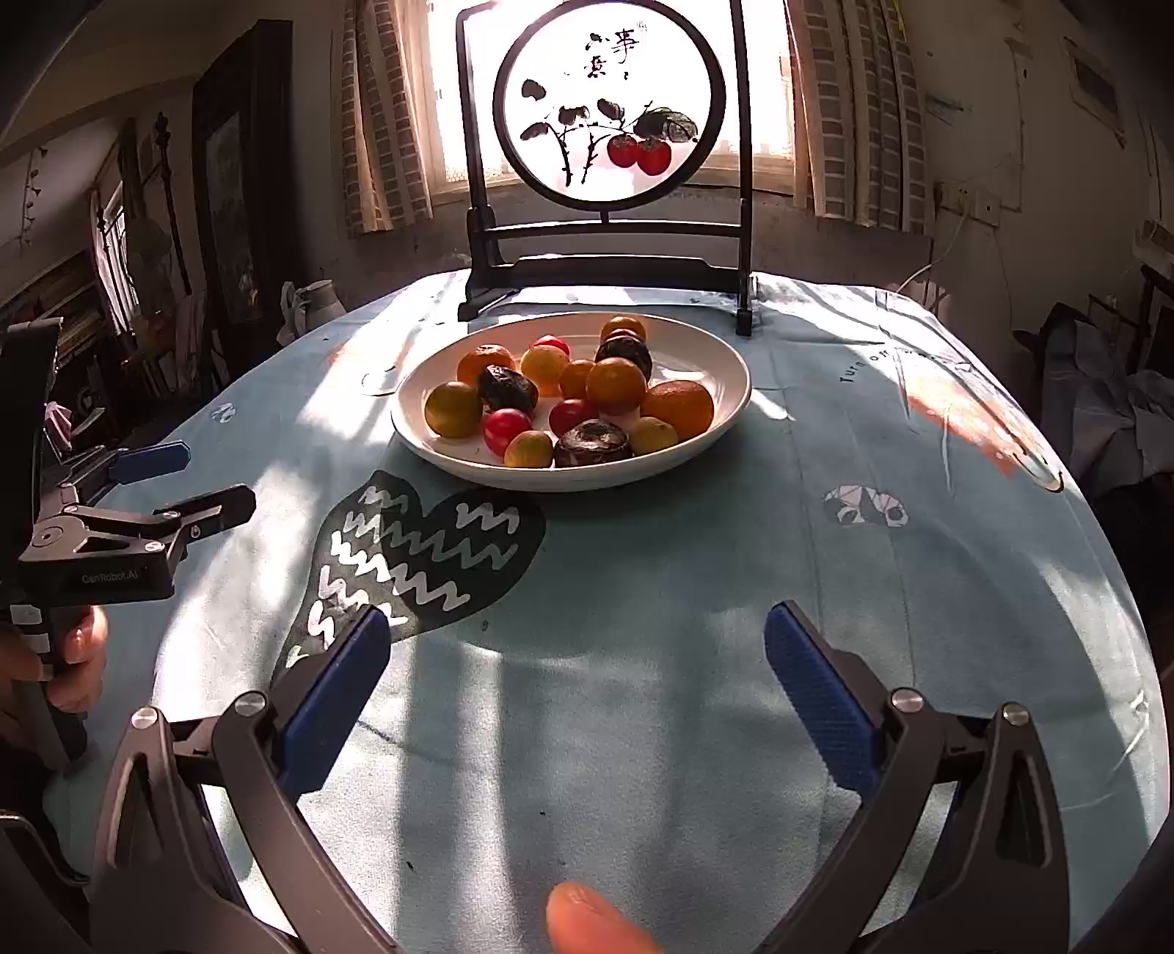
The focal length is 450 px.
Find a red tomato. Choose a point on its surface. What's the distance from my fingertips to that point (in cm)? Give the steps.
Where the fingertips would meet: at (585, 603), depth ≈ 12.9 cm
Red tomato: at (503, 425), depth ≈ 26.9 cm
Forward = object depth - fingertip depth = 26.9 - 12.9 = 14.0 cm
Right of the fingertips ≈ -4.8 cm
Down from the fingertips ≈ -6.8 cm
Straight-line distance = √(forward² + right² + down²) = √(14.0² + (-4.8)² + (-6.8)²) = 16.3 cm
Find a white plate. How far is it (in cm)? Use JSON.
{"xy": [682, 349], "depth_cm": 37.1}
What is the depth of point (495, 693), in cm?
16.7
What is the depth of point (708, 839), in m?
0.11
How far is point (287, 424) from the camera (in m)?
0.36
